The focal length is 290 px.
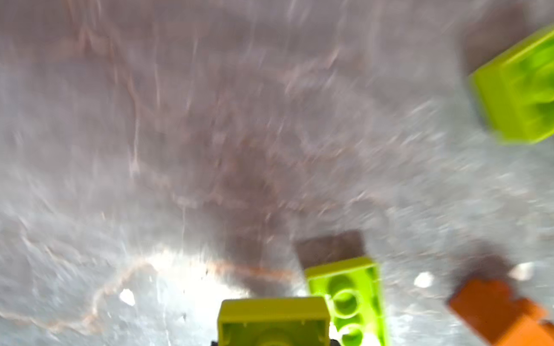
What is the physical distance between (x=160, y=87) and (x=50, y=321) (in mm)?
118

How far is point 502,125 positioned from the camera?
4.88 inches

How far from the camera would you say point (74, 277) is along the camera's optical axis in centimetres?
13.2

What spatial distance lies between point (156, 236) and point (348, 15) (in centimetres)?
12.5

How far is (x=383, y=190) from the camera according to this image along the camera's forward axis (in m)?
0.13

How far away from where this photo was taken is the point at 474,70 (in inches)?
5.14

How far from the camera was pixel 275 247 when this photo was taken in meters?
0.13

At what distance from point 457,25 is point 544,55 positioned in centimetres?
3.3

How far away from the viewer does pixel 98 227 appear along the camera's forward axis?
131 millimetres

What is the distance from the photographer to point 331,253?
135 millimetres

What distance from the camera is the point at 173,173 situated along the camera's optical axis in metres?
0.13

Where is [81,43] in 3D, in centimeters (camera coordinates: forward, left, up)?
(12.4, 8.2, 5.1)

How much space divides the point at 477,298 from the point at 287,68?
5.09 inches

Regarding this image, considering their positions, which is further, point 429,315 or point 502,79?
point 429,315

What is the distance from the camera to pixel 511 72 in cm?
11.2

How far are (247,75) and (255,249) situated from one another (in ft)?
0.24

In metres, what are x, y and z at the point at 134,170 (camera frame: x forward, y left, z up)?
(0.129, 0.064, 0.001)

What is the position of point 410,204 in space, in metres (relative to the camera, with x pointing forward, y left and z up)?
(0.135, -0.062, -0.014)

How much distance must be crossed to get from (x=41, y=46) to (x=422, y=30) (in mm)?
162
